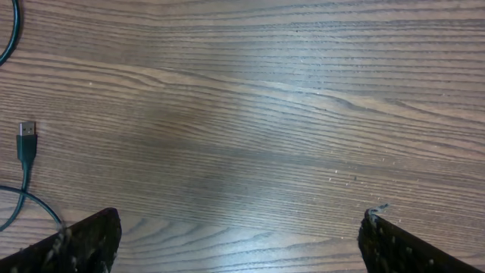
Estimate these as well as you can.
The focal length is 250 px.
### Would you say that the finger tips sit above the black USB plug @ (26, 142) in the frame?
no

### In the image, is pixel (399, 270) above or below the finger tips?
below

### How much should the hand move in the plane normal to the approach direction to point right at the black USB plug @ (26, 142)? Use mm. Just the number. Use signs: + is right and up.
-218, -41

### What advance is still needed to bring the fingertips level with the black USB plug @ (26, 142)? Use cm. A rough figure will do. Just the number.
15

